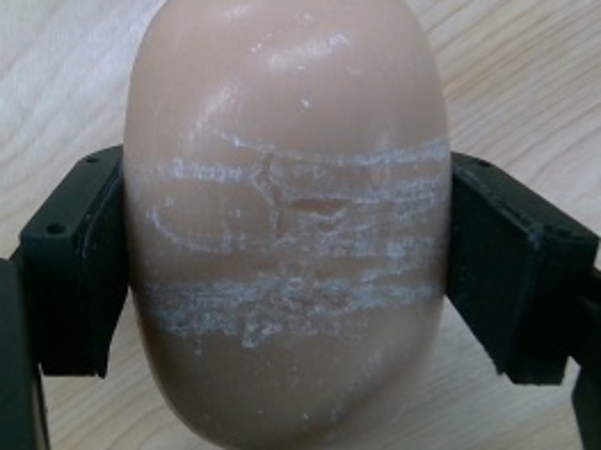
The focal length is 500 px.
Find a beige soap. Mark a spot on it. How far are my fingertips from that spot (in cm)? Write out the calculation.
Where the fingertips would meet: pixel (275, 185), depth ≈ 11.2 cm
Beige soap: pixel (286, 147), depth ≈ 6.6 cm
Ahead = object depth − fingertip depth = 6.6 − 11.2 = -4.6 cm
Right of the fingertips ≈ -0.2 cm
Down from the fingertips ≈ -0.6 cm
Straight-line distance = √(ahead² + right² + down²) = √((-4.6)² + (-0.2)² + (-0.6)²) = 4.6 cm
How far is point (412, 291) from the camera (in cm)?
7.2
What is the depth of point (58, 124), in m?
0.127
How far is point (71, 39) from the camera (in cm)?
12.3
